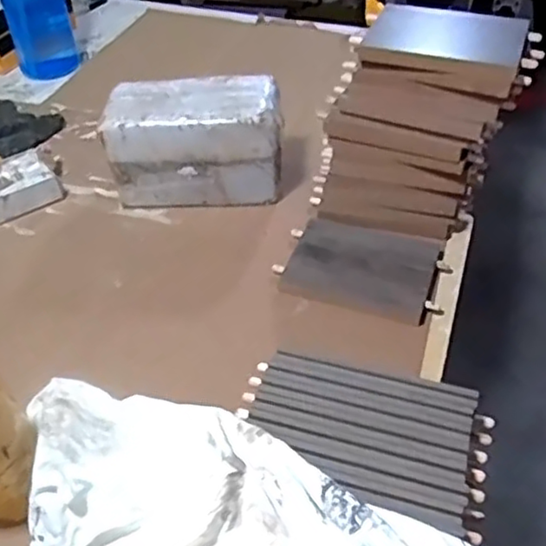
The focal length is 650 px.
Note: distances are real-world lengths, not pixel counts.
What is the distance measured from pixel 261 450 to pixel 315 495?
0.047m

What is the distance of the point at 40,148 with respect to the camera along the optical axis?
2.871 feet

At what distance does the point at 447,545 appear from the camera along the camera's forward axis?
1.262 ft

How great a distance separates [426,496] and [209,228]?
465 millimetres

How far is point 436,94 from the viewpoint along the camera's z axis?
0.672 m

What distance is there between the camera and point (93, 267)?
0.754 m

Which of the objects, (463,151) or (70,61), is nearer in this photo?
(463,151)

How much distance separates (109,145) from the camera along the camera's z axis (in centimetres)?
77.1

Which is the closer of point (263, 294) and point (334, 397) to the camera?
point (334, 397)

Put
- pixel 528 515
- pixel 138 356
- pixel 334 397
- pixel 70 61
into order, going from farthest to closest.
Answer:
pixel 528 515, pixel 70 61, pixel 138 356, pixel 334 397

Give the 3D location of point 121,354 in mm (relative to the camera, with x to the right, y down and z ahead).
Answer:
(-146, 79, 625)

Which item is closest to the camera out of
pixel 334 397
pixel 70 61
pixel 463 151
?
pixel 334 397

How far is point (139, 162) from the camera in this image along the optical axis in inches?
31.11

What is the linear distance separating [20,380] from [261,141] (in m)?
0.374

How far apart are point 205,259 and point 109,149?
0.176 metres

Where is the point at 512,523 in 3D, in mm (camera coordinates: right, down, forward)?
(521, 545, 1409)

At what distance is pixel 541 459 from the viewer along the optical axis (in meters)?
1.515

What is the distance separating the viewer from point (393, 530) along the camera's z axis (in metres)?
0.382

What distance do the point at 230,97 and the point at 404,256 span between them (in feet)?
0.912

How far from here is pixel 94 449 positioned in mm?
486

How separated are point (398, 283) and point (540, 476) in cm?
102.6

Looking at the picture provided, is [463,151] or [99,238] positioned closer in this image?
[463,151]

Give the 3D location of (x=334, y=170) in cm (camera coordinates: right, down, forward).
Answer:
(7.3, -12.1, 77.2)
